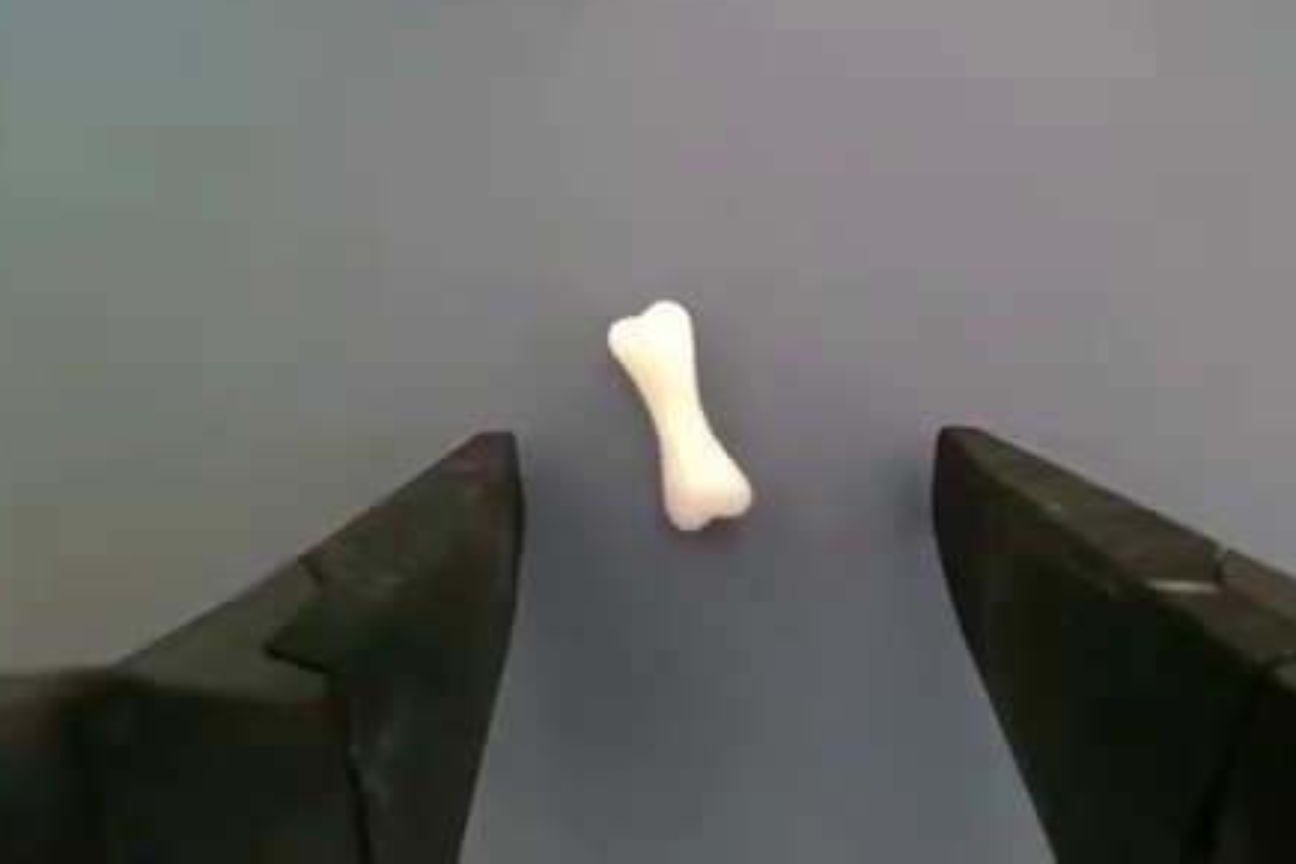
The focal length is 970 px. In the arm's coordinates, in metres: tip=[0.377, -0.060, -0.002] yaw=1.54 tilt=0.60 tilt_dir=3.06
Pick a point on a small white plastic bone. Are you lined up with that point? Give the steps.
Small white plastic bone: pixel (680, 412)
Going straight down, the gripper lands at: (718, 489)
Offset right in the image ~ -0.004 m
Offset up in the image ~ 0.008 m
Image right, in the arm's axes = (cos(yaw), sin(yaw)) = (cos(1.54), sin(1.54)) = (0.031, 1.000)
Image up, in the arm's axes = (-sin(yaw), cos(yaw)) = (-1.000, 0.031)
Move = offset right * image right + offset up * image up = -0.004 * (0.031, 1.000) + 0.008 * (-1.000, 0.031) = (-0.008, -0.004) m
Target = tip + move = (0.377, -0.060) + (-0.008, -0.004) = (0.369, -0.064) m
Length of the move = sqrt((-0.008)**2 + (-0.004)**2) = 0.009 m
Lined up (within 0.02 m)? 0.009 < 0.02, so yes
